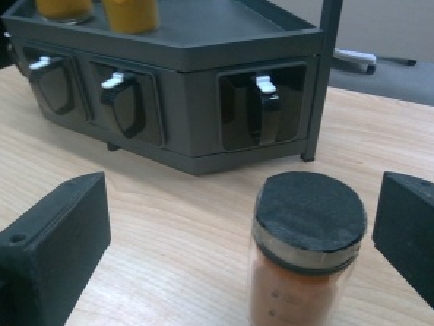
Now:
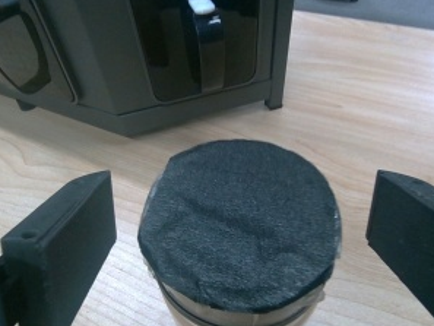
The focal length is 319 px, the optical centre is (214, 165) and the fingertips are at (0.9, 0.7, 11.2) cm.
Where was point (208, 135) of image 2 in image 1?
[257, 178]
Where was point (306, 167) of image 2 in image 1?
[345, 188]
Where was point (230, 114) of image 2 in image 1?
[273, 163]
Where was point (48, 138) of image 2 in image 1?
[132, 173]
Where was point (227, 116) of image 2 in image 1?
[271, 164]
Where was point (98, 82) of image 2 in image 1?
[183, 130]
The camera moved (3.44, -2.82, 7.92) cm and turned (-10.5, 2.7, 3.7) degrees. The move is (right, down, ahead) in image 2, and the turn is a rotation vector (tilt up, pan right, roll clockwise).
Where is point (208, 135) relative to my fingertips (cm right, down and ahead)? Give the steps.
Match in image 1: (257, 178)
Lens distortion: small
Without the rotation = (257, 178) rotated by (10.5, -2.7, -3.7) degrees = (241, 117)
Disparity in x = 241 - 208 = 33 px
Pixels from centre = 241 - 214 = 27 px
Depth = (focal length * move right - pixels from centre * move ahead) / disparity = (319 * 3.44 - 27 * 7.92) / 33 = (1097.36 - 213.84) / 33 = 883.52 / 33 = 26.8 cm
Right of the camera = (x - centre x) * depth / focal length = (208 - 214) * 26.8 / 319 = -0.5 cm
Down from the camera = (y - centre y) * depth / focal length = (135 - 165) * 26.8 / 319 = -2.5 cm
From the fingertips = (right, down, depth) - fingertips = (-0.5, -2.5, 26.8) - (0.9, 0.7, 11.2) = (-1.4, -3.2, 15.6) cm
Between the fingers? no
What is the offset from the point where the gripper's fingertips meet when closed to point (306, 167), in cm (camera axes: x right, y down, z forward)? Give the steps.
Match in image 1: (345, 188)
Lens distortion: small
Without the rotation = (345, 188) rotated by (10.5, -2.7, -3.7) degrees = (328, 122)
Disparity in y = 122 - 167 = -45 px
Pixels from centre = 122 - 165 = -43 px
Depth = (focal length * move down - pixels from centre * move ahead) / disparity = (319 * (-2.82) - (-43) * 7.92) / (-45) = (-899.58 - (-340.56)) / (-45) = -559.02 / (-45) = 12.4 cm
Right of the camera = (x - centre x) * depth / focal length = (306 - 214) * 12.4 / 319 = 3.6 cm
Down from the camera = (y - centre y) * depth / focal length = (167 - 165) * 12.4 / 319 = 0.1 cm
From the fingertips = (right, down, depth) - fingertips = (3.6, 0.1, 12.4) - (0.9, 0.7, 11.2) = (2.7, -0.6, 1.2) cm
Between the fingers? maybe
